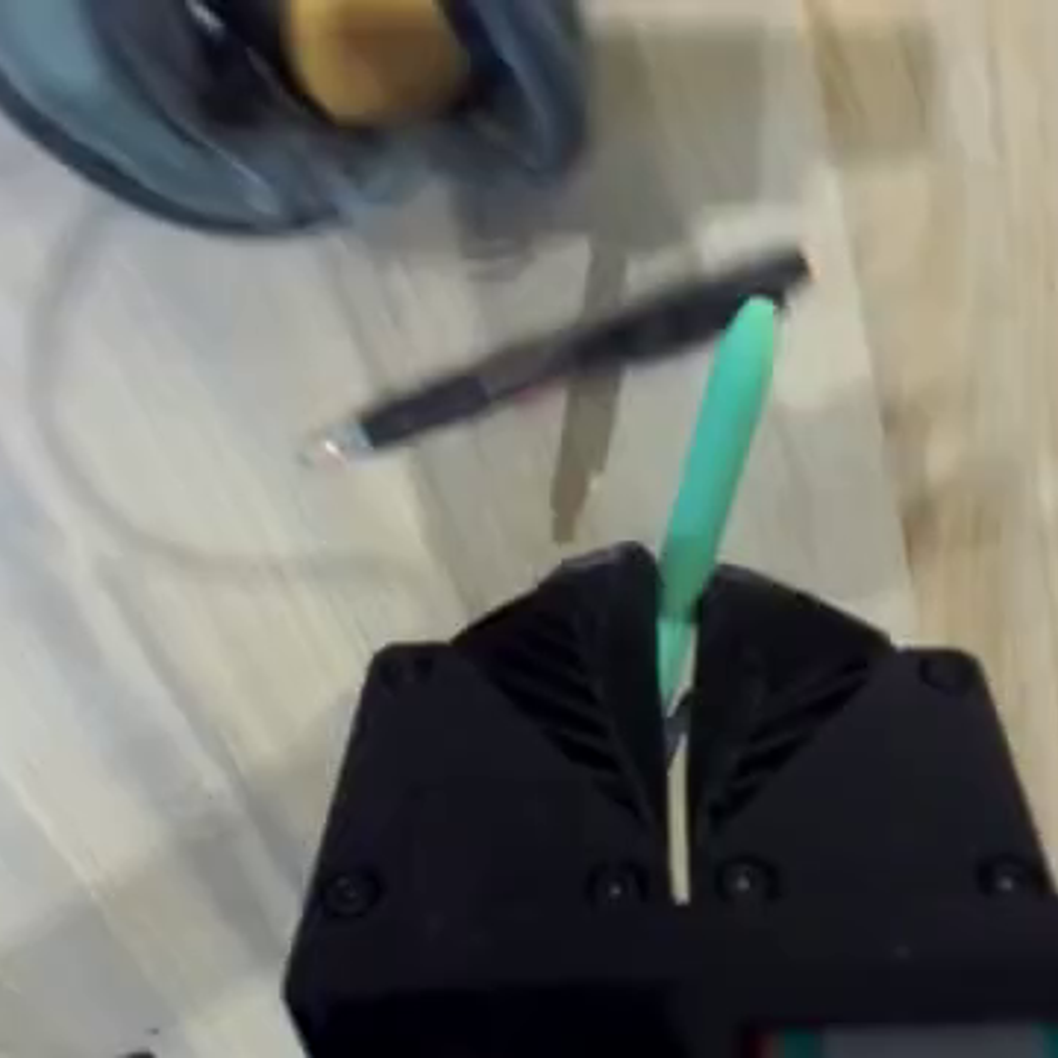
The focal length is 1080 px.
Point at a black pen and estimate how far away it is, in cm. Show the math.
Pixel: (677, 318)
Edge pixels: (304, 452), (808, 272)
Apparent size = √((808 - 304)² + (452 - 272)²) = 535 px
Physical size ≈ 14.5 cm
Depth = focal length × physical size / apparent size = 1080 × 14.5 / 535 = 29.3 cm
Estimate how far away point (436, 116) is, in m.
0.238
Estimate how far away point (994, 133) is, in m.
0.290
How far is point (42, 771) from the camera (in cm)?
32.1
